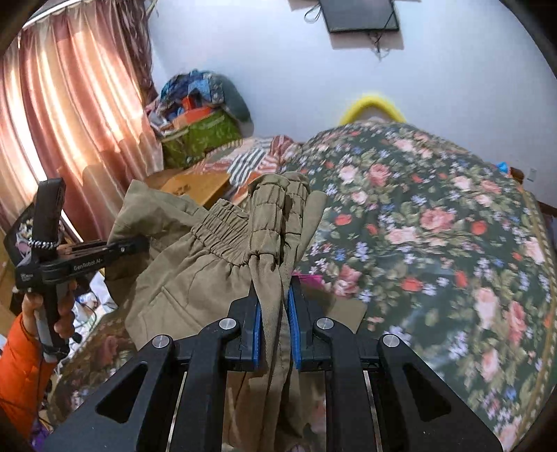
Compared with the spot at pixel [138, 118], is the spot at pixel [420, 289] farther from the camera?
No.
Find the depth of the spot at pixel [331, 279].
10.8 in.
Give the 3D distance separating the spot at pixel [138, 118] and the spot at pixel [420, 289].
75.1 in.
Which has the larger distance to the camera, the spot at pixel [213, 347] or the spot at pixel [164, 163]?
The spot at pixel [164, 163].
The spot at pixel [301, 125] — depth?
53.2 in.
So how far away from us is the spot at pixel [354, 237] in this picture?
12.7 in.
